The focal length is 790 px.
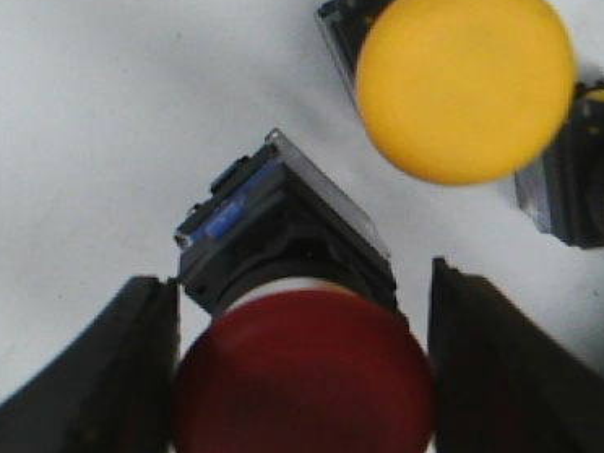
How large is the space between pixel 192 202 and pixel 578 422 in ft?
0.494

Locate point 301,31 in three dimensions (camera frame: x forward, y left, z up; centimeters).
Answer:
(20.5, 0.0, 5.1)

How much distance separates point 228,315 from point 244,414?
0.52 inches

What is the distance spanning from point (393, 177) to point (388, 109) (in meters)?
0.084

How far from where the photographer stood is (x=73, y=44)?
0.201m

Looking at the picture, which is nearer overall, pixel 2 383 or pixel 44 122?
pixel 44 122

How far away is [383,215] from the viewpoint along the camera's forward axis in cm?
22.3

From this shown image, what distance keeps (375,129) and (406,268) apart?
0.095 m

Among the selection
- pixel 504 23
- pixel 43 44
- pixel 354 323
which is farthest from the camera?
pixel 43 44

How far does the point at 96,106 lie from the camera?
20.7cm

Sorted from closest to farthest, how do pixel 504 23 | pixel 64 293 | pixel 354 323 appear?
pixel 354 323
pixel 504 23
pixel 64 293

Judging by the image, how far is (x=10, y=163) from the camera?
0.210 metres

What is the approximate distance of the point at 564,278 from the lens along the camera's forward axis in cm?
23.4

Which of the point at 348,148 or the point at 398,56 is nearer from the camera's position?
the point at 398,56

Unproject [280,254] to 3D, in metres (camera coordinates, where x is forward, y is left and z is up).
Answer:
(0.142, 0.004, -0.005)

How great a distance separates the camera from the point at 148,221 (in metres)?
0.218

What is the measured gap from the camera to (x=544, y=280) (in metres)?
0.233

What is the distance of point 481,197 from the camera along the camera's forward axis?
8.81 inches

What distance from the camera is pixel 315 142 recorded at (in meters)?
0.215

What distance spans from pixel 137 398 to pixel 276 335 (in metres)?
0.020

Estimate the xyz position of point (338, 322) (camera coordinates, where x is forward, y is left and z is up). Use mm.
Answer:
(110, -5, -13)

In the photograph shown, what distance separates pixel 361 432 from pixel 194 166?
117 millimetres
